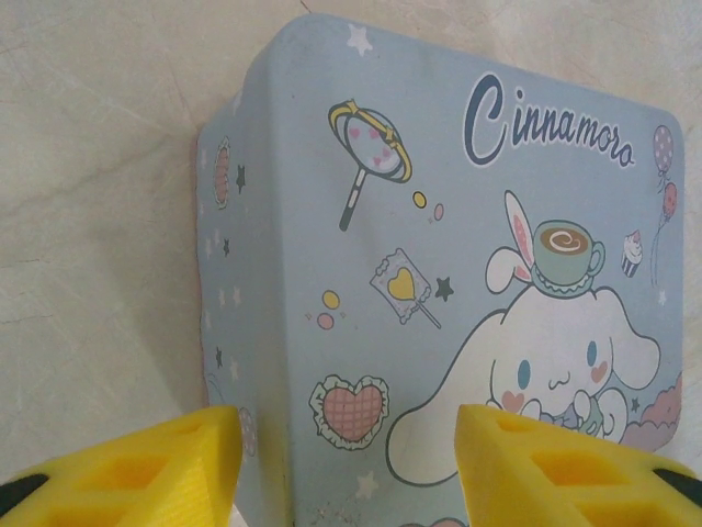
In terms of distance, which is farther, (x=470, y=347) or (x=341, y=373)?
(x=470, y=347)

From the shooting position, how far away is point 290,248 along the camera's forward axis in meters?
0.081

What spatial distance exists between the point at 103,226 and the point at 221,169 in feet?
0.153

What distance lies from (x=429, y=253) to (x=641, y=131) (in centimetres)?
11.0

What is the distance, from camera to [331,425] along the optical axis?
8.6 centimetres

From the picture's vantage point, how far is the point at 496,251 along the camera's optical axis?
0.113 meters

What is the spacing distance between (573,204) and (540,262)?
0.024m

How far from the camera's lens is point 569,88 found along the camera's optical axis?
0.128 metres

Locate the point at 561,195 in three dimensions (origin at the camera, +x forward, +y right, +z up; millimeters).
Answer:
(127, 64, 20)

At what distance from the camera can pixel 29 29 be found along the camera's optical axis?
120 millimetres

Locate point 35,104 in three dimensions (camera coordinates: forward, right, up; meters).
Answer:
(0.121, -0.088, 0.046)

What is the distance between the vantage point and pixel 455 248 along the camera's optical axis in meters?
0.104

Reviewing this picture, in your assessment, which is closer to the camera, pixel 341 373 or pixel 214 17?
pixel 341 373

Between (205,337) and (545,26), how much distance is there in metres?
0.250

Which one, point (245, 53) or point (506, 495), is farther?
point (245, 53)

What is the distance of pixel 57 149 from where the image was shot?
0.408 ft

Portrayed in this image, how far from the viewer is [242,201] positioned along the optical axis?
0.318 feet

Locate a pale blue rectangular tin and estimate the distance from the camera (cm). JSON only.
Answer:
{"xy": [362, 329], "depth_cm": 9.0}
